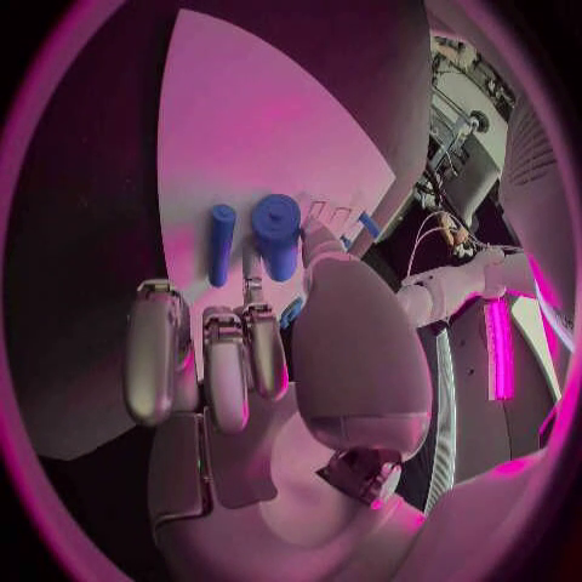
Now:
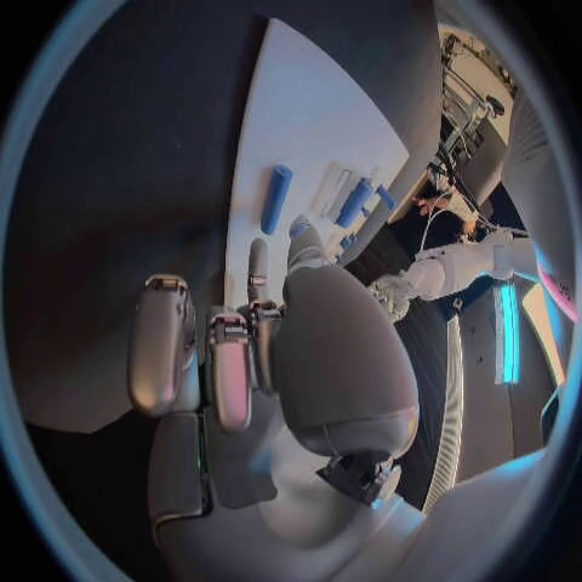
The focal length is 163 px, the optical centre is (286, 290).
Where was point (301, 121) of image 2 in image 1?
[248, 144]
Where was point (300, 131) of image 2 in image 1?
[247, 157]
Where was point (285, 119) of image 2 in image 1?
[222, 144]
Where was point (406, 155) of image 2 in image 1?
[392, 177]
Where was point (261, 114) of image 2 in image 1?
[185, 143]
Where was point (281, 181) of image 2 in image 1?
[223, 227]
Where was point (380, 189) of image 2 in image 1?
[362, 216]
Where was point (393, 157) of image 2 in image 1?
[377, 179]
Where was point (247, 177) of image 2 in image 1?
[181, 224]
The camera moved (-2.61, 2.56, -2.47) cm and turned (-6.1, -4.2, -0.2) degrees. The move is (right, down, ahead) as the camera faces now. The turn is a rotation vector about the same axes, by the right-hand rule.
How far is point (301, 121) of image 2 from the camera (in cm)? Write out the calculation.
In image 1: (248, 144)
Lens distortion: too large to triangulate
Depth by eye ≈ 9.3 cm
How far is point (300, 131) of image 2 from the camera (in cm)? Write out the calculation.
In image 1: (247, 157)
Lens distortion: too large to triangulate
Depth by eye ≈ 9.9 cm
